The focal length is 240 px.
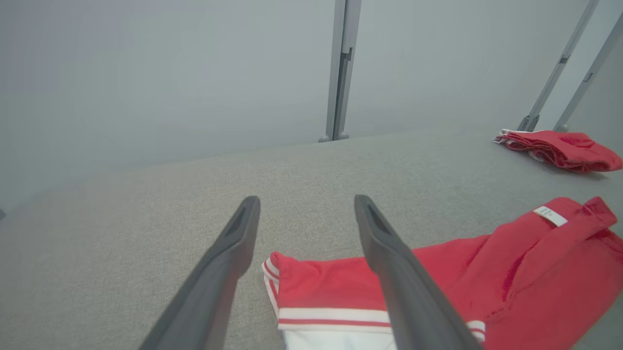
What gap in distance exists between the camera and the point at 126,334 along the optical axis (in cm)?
20.0

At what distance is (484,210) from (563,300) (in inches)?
5.03

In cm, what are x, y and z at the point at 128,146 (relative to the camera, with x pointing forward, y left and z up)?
(60.0, 45.9, 5.8)

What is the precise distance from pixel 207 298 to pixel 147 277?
0.239 metres

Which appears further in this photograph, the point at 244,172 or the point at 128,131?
the point at 128,131

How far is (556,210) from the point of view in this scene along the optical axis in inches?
11.38

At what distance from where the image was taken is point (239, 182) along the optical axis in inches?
14.80

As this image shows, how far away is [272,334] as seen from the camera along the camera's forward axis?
0.203 meters

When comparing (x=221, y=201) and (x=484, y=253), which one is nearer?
(x=484, y=253)

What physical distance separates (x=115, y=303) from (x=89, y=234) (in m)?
0.124

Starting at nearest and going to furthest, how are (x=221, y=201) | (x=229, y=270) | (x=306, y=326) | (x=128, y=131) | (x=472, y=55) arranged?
(x=229, y=270) → (x=306, y=326) → (x=221, y=201) → (x=128, y=131) → (x=472, y=55)

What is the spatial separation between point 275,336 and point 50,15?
0.655 m

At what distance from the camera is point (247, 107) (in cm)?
65.3

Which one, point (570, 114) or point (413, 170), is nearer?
point (413, 170)

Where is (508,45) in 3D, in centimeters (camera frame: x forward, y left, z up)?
(80.1, -68.5, 42.8)

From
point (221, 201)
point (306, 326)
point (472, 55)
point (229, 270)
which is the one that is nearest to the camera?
point (229, 270)

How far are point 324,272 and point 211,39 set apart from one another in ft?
1.819

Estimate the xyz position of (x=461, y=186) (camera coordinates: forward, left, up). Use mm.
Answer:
(366, -231, -26)

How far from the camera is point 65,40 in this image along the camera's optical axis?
441 millimetres

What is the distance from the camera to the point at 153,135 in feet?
1.992

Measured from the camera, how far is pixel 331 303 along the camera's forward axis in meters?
0.198

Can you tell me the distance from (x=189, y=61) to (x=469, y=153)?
63.1 cm

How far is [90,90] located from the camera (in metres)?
0.505
